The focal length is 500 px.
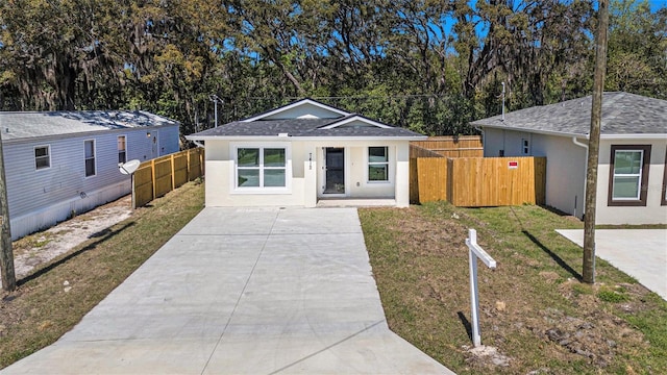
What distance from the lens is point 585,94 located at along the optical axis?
3191 cm

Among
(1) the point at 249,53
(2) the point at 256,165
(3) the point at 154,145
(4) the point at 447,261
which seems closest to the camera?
(4) the point at 447,261

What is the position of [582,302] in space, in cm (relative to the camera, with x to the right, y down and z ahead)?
(412, 191, 832)

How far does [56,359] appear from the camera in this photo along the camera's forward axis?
656cm

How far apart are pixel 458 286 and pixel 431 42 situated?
87.4 feet

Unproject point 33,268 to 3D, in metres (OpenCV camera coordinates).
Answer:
(-6.41, 1.73, 10.75)

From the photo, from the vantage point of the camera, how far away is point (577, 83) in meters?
31.3

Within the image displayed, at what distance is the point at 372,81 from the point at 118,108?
16.6m

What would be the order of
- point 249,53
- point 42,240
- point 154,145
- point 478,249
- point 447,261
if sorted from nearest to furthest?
1. point 478,249
2. point 447,261
3. point 42,240
4. point 154,145
5. point 249,53

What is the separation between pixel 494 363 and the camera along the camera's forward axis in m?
6.38

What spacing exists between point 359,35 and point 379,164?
62.6ft

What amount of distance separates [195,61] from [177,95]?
131 inches

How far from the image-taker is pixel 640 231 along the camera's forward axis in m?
13.3

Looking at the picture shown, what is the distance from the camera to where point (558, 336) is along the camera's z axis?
22.9ft

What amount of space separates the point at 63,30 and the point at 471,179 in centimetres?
2064

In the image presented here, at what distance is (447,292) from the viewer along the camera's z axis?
8.91 metres

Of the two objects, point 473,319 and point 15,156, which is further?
point 15,156

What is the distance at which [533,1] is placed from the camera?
2895 centimetres

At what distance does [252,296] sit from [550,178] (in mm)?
11746

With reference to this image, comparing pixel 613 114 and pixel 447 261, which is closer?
pixel 447 261

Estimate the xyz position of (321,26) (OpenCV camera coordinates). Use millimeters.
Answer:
(-806, -10827, 33781)

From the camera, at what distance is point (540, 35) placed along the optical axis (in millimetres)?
29312

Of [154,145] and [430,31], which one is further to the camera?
[430,31]
